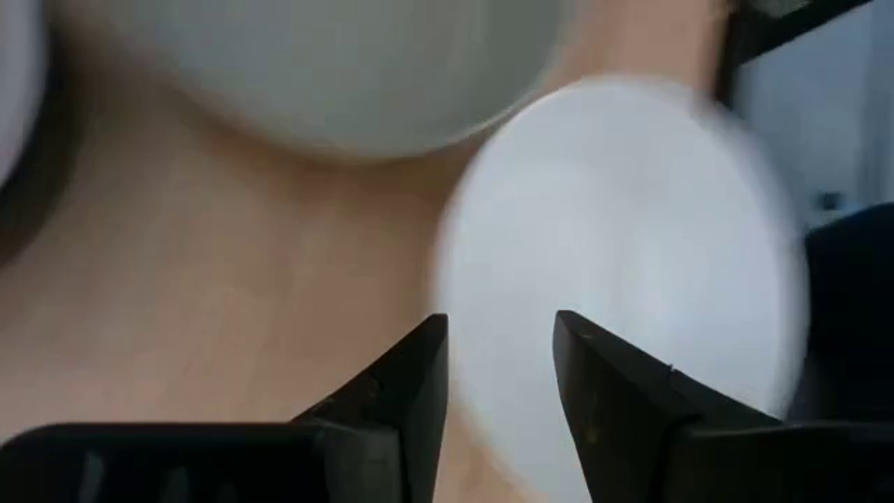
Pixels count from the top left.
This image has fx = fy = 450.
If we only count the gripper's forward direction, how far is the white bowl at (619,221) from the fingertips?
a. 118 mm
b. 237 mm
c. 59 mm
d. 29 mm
a. 118 mm

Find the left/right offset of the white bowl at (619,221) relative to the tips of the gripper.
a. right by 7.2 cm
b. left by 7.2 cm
a. right by 7.2 cm

